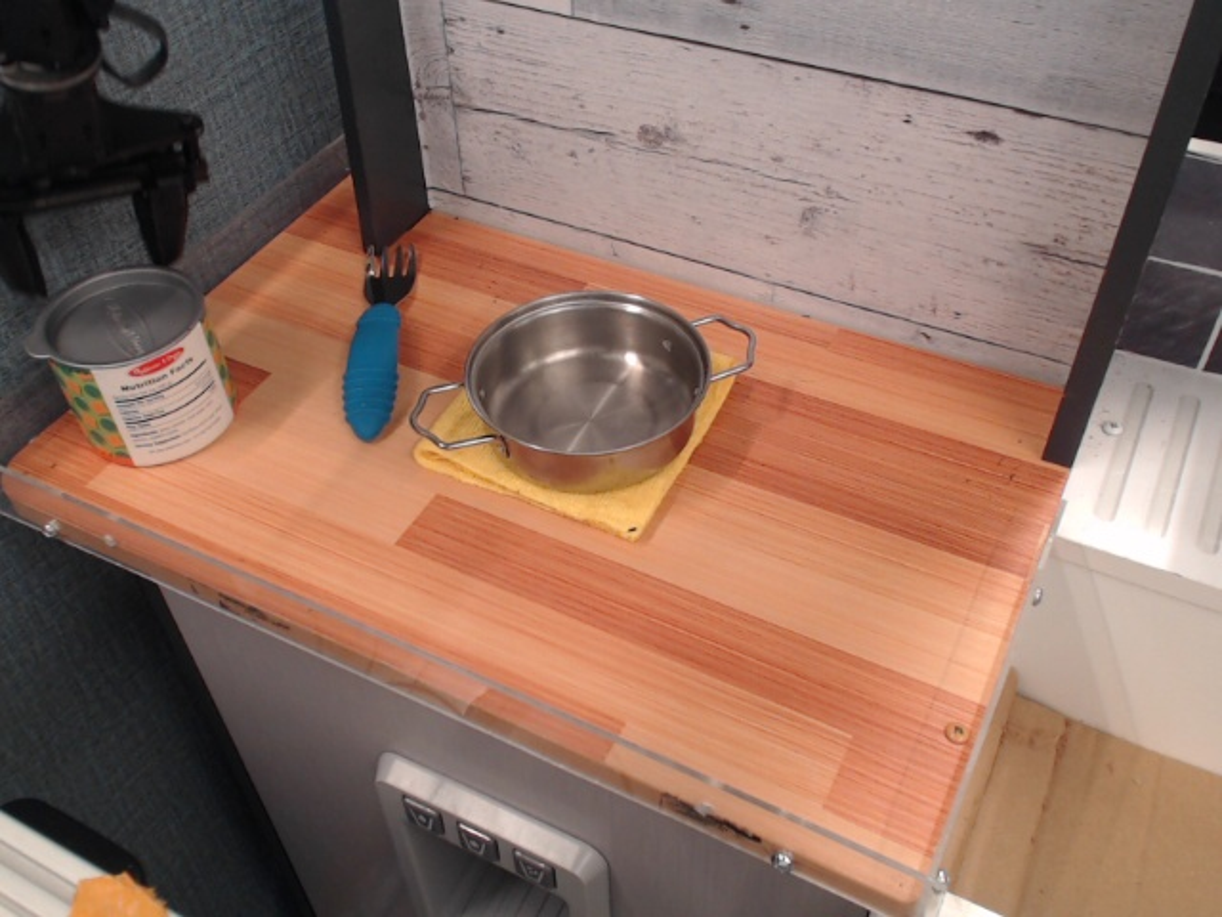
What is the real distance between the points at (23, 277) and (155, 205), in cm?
6.0
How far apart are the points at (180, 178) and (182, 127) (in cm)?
2.0
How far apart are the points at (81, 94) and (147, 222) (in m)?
0.09
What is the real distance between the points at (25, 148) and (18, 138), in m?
0.02
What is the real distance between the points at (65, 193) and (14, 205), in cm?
1.9
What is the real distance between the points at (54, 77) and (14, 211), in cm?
6.8
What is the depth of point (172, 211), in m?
0.47
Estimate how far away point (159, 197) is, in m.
0.46
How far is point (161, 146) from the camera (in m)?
0.45
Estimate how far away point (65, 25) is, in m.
0.39
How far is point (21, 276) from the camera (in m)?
0.46
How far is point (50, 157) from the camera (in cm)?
42.7
